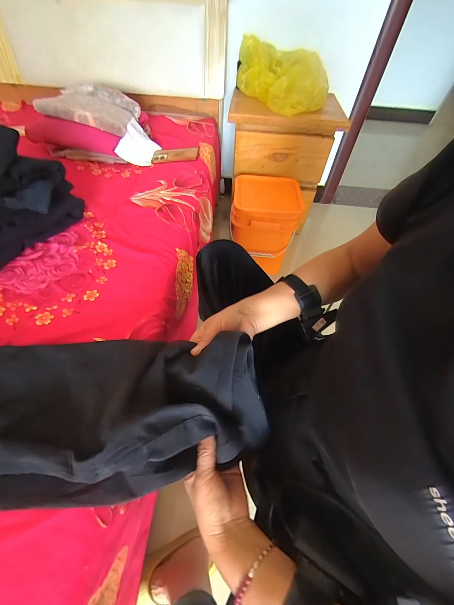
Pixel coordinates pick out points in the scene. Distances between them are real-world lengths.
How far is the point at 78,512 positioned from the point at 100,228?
60.0 centimetres

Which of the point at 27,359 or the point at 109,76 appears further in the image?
the point at 109,76

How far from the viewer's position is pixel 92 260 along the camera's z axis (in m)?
0.590

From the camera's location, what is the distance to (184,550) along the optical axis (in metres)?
0.526

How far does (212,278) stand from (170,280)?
104 mm

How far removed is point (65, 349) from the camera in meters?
0.413

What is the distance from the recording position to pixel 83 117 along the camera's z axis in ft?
2.566

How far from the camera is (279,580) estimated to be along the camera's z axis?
0.240 m

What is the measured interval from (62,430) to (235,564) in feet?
0.850

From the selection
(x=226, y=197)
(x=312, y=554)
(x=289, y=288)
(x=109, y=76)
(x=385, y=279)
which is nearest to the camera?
(x=385, y=279)

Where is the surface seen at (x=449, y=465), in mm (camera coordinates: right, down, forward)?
(127, 93, 142)

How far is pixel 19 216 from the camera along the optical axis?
1.852 ft

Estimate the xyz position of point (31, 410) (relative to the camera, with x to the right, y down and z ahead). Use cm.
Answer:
(-27.5, 15.3, 35.2)

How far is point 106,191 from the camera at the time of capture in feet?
2.518

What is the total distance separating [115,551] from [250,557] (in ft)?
0.717

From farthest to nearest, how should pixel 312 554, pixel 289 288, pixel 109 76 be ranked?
pixel 109 76 > pixel 289 288 > pixel 312 554

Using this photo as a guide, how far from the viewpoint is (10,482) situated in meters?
0.316

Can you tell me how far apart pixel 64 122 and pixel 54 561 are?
1.072 metres

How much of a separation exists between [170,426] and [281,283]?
0.881 feet

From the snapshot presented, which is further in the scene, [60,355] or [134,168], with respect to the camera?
[134,168]

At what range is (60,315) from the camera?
494 millimetres

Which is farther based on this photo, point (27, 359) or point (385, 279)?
point (27, 359)

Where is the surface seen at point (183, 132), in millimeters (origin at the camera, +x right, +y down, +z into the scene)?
(-170, -662, 972)
